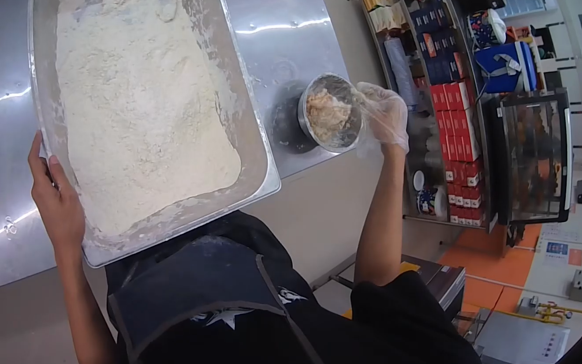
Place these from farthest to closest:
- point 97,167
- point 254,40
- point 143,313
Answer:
point 254,40, point 97,167, point 143,313

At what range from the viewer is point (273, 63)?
1.883 ft

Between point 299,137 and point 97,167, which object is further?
point 299,137

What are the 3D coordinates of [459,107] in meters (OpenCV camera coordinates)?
(1.105, -0.465, 1.483)

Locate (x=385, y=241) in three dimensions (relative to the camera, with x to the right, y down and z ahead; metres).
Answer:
(0.157, 0.099, 0.428)

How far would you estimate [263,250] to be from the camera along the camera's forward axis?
453 mm

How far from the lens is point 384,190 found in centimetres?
43.5

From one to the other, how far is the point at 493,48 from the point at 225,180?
6.074 feet

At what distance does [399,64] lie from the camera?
1.791 metres

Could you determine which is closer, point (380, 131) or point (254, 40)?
point (380, 131)

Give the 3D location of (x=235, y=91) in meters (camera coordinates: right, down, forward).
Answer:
(-0.090, -0.146, 0.420)

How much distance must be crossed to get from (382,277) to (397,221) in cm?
9.7

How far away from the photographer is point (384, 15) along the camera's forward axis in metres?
1.663

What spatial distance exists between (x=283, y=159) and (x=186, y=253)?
350mm

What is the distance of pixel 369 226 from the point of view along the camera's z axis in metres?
0.451

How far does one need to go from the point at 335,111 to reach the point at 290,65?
154 mm

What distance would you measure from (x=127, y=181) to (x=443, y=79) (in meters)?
1.833

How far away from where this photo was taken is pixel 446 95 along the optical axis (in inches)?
60.78

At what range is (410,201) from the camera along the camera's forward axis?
211.3cm

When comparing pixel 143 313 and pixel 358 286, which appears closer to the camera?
pixel 143 313

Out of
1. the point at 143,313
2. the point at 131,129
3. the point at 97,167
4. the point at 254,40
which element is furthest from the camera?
the point at 254,40

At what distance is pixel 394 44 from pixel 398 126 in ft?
5.740

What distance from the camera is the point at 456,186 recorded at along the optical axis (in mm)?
1718
